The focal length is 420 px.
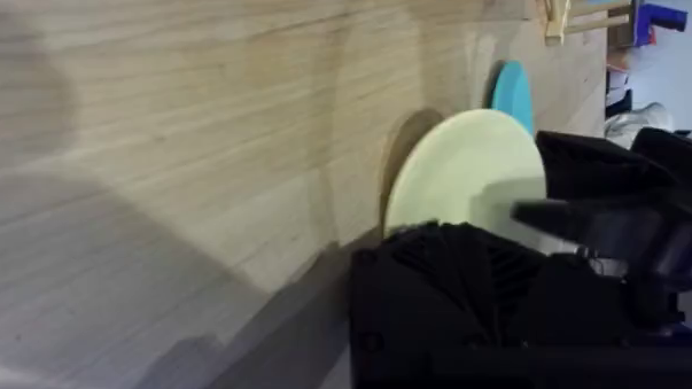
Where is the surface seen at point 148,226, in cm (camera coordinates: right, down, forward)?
(-4.8, 0.8, 10.2)

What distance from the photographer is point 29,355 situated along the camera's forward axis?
8.2 centimetres

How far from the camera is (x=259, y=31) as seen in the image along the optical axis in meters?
0.128

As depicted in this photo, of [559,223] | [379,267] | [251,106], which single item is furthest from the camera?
[559,223]

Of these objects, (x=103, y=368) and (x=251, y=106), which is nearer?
(x=103, y=368)

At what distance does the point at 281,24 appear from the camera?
0.444 feet

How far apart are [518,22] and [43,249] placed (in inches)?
15.00

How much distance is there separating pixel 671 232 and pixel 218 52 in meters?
0.205

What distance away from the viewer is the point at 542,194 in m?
0.226

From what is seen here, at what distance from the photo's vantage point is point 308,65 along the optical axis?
147mm

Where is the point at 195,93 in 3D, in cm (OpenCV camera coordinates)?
(-4.0, -2.7, 11.1)

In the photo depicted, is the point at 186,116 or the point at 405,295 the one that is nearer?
the point at 186,116

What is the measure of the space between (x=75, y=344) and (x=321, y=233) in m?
0.085

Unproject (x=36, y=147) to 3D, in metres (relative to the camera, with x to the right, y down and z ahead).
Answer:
(-0.061, -0.009, 0.082)

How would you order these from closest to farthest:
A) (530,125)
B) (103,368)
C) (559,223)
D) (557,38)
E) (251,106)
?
(103,368) → (251,106) → (559,223) → (530,125) → (557,38)

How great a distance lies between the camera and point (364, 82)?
0.574ft

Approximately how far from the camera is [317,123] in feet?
0.498

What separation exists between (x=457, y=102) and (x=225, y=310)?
0.638ft

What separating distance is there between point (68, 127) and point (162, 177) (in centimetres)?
2.3

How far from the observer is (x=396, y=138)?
19.2cm

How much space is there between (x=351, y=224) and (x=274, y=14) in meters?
0.083

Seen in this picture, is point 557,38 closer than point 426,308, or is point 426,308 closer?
point 426,308

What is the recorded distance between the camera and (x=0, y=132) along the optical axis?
0.078 m
